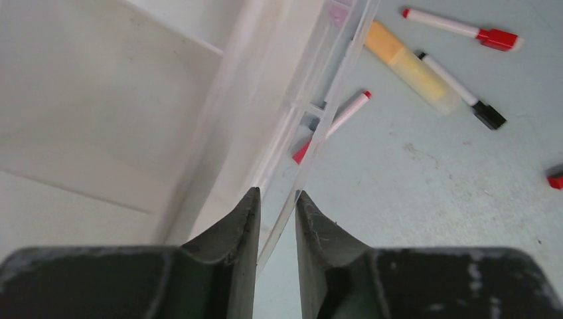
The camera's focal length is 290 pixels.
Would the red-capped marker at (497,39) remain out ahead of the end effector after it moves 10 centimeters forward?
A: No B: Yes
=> B
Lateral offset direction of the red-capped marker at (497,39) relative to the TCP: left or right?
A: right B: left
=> A
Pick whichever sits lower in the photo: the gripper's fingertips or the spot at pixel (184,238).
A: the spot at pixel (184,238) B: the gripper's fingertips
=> A
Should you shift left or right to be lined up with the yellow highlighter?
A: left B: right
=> B
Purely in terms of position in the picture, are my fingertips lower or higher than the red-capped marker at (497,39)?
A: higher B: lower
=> B
